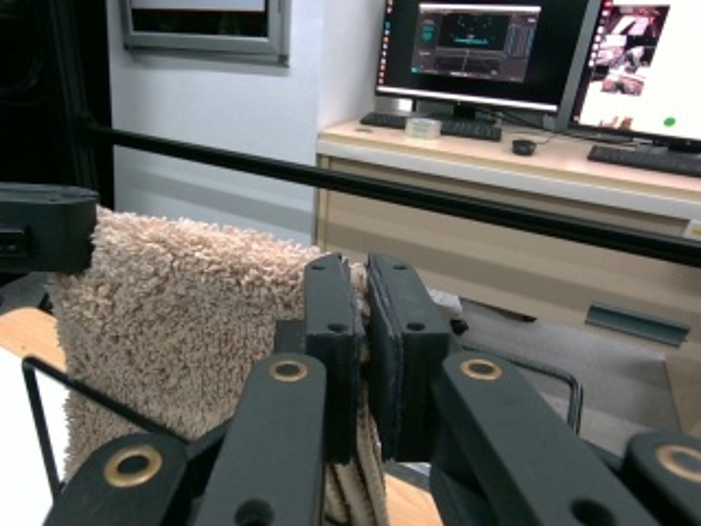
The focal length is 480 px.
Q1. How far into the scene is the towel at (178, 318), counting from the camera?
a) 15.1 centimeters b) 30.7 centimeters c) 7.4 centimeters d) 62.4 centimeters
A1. a) 15.1 centimeters

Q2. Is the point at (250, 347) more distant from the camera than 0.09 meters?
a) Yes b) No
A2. a) Yes

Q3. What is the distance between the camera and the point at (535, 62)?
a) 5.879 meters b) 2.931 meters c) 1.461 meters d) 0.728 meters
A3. c) 1.461 meters

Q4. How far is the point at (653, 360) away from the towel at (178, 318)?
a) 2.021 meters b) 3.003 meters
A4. a) 2.021 meters

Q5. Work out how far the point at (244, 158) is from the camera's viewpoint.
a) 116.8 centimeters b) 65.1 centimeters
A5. a) 116.8 centimeters

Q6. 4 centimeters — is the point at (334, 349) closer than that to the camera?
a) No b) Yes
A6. a) No

